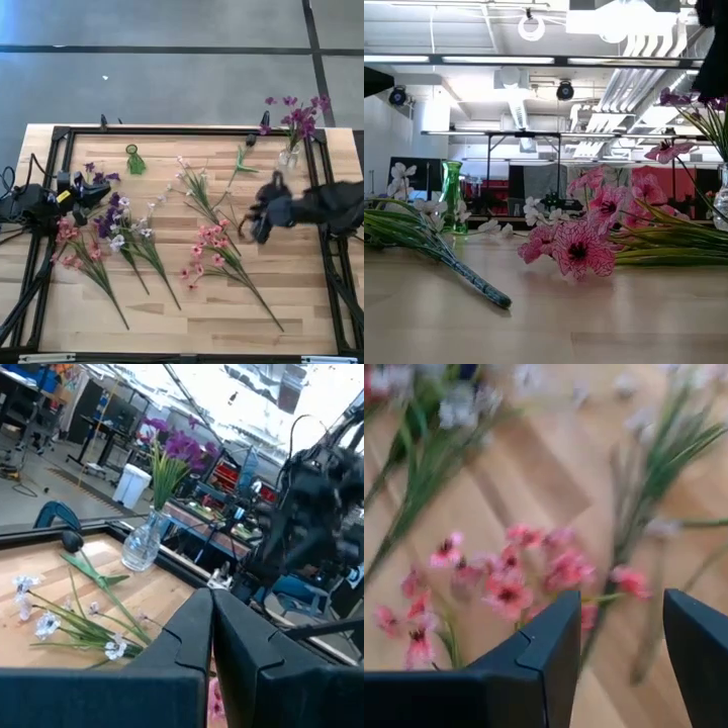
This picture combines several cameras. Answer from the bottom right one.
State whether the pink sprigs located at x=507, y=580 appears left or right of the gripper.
left
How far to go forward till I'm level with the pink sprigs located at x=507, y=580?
171 mm
